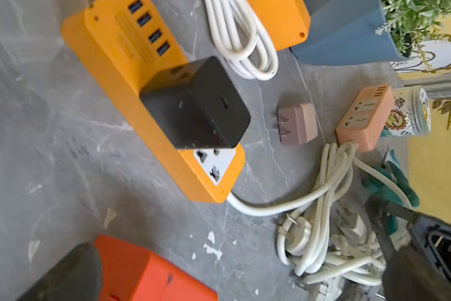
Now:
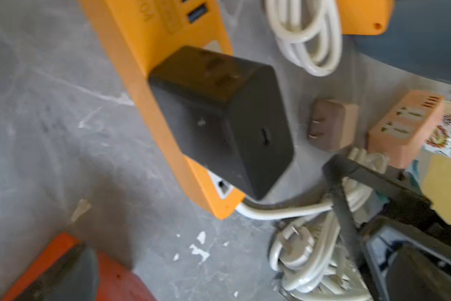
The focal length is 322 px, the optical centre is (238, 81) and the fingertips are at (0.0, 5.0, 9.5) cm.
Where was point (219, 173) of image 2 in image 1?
[202, 143]
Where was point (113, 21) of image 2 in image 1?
[109, 61]
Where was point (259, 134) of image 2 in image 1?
[220, 101]
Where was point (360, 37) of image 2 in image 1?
[295, 49]
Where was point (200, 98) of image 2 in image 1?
[174, 89]
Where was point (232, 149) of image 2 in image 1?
[203, 111]
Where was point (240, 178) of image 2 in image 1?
[215, 132]
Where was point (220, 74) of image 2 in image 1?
[182, 73]
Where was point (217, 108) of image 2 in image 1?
[186, 89]
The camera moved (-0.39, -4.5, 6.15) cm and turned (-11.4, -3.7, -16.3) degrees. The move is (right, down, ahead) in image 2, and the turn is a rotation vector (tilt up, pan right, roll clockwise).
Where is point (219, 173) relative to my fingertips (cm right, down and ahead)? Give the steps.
Same point in image 1: (202, 143)
Lens distortion: small
Without the rotation = (202, 143) rotated by (11.4, 3.7, 16.3) degrees = (216, 69)
Parallax in y = 69 − 173 = -104 px
Pixels from centre = 69 − 81 = -12 px
Depth = (focal length × move down − pixels from centre × move ahead) / parallax = (322 × (-4.5) − (-12) × 6.15) / (-104) = (-1449 − (-73.8)) / (-104) = -1375.2 / (-104) = 13.2 cm
Right of the camera ≈ -0.8 cm
Down from the camera ≈ 3.6 cm
From the fingertips = (right, down, depth) − fingertips = (-0.8, 3.6, 13.2) − (0.0, 5.0, 9.5) = (-0.8, -1.4, 3.7) cm
If I closed now, would that point be between the fingertips? no
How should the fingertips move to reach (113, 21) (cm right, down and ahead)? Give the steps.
Same point in image 1: (109, 61)
Lens distortion: small
Without the rotation = (109, 61) rotated by (11.4, 3.7, 16.3) degrees = (147, -37)
Parallax in y = -37 − 21 = -58 px
Pixels from centre = -37 − 81 = -118 px
Depth = (focal length × move down − pixels from centre × move ahead) / parallax = (322 × (-4.5) − (-118) × 6.15) / (-58) = (-1449 − (-725.7)) / (-58) = -723.3 / (-58) = 12.5 cm
Right of the camera = (x − centre x) × depth / focal length = (113 − 238) × 12.5 / 322 = -4.9 cm
Down from the camera = (y − centre y) × depth / focal length = (21 − 81) × 12.5 / 322 = -2.3 cm
From the fingertips = (right, down, depth) − fingertips = (-4.9, -2.3, 12.5) − (0.0, 5.0, 9.5) = (-4.9, -7.3, 3.0) cm
If I closed now, would that point be between the fingertips? no
